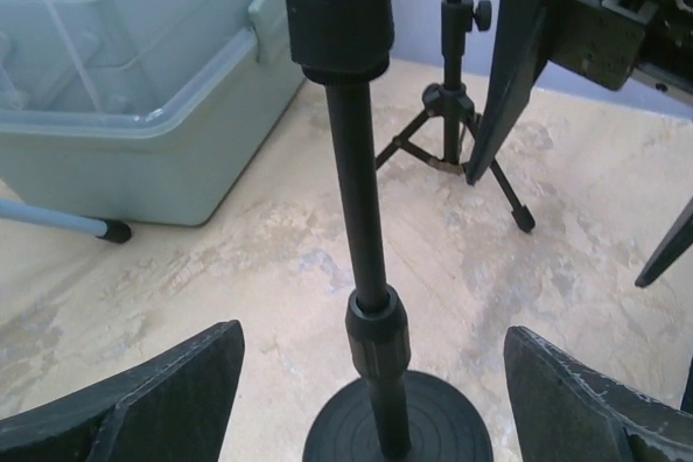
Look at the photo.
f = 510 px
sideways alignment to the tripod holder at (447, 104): 4.8 centimetres to the right
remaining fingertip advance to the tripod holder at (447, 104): 28.6 centimetres
